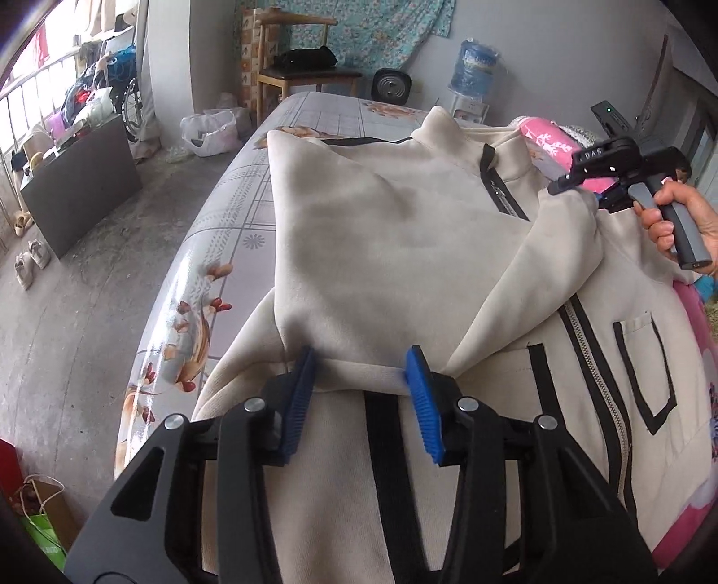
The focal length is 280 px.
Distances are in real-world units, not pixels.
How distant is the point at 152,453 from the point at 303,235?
0.451 feet

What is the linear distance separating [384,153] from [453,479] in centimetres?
28.8

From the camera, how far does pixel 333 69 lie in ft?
3.308

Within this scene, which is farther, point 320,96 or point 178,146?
point 178,146

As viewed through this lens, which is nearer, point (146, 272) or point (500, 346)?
point (500, 346)

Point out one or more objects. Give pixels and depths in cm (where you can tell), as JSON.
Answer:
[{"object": "cream zip-up jacket", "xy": [394, 234], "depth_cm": 18.8}, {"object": "dark box", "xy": [80, 180]}, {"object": "wooden chair", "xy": [314, 75], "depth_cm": 91.0}, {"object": "bed", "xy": [233, 234], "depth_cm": 17.9}, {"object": "water jug", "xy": [475, 68]}]

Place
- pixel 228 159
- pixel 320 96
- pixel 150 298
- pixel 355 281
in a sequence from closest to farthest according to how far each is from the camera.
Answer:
pixel 355 281 → pixel 320 96 → pixel 150 298 → pixel 228 159

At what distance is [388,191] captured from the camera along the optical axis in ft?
0.701

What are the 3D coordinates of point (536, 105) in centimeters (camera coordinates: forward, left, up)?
(144.7, -134.1, 138.1)

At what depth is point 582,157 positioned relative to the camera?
0.660 ft

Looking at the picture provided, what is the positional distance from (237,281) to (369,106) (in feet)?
1.426

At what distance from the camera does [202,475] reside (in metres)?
0.058

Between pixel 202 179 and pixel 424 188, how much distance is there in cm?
115.3

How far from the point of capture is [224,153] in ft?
3.832

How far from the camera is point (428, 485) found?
97 mm

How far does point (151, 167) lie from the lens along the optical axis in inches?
41.28

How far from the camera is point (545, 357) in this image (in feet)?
0.482

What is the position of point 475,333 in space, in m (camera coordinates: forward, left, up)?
(0.142, -0.063, -0.026)
